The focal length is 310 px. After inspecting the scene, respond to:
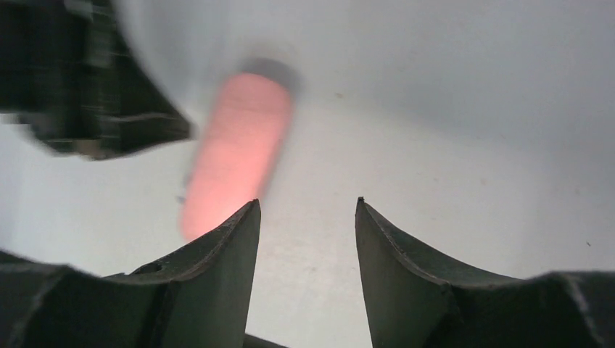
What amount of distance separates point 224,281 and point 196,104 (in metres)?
0.237

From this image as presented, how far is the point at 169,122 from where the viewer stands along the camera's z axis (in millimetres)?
228

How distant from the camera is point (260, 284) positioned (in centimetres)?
30.3

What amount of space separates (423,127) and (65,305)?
26.9 cm

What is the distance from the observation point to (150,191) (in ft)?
1.001

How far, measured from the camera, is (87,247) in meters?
0.321

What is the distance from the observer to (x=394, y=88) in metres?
0.266

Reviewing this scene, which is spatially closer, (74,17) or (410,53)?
(74,17)

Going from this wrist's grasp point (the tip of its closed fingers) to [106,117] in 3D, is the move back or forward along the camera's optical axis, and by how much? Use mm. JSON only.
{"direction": "forward", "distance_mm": 32}

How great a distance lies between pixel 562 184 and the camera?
259 mm

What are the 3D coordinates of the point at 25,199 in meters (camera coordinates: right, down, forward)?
(-0.298, 0.026, 0.323)

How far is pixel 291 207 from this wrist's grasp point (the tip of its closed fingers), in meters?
0.142

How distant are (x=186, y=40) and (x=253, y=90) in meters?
0.095

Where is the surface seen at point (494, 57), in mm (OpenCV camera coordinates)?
(151, -95, 254)

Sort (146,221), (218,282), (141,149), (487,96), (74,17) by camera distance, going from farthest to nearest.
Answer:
(146,221), (487,96), (141,149), (74,17), (218,282)

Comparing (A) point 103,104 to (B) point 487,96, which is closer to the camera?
(A) point 103,104

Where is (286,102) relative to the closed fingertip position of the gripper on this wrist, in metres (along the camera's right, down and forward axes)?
(-0.018, -0.076, 0.110)

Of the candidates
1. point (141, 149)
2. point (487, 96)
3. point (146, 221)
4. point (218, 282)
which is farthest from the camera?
point (146, 221)

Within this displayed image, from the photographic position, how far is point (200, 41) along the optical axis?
0.281 m

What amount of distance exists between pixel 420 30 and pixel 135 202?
307 millimetres

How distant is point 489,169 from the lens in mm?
265

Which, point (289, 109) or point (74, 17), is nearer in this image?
point (74, 17)

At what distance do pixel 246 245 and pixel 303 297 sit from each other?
203 millimetres

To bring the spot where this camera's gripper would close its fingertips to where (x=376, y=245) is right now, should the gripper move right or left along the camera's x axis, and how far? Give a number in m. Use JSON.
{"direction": "right", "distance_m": 0.024}

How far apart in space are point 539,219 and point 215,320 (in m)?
0.288

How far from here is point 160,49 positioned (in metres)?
0.287

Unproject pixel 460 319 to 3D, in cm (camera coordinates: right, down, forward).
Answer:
(2.5, 2.4, 5.1)
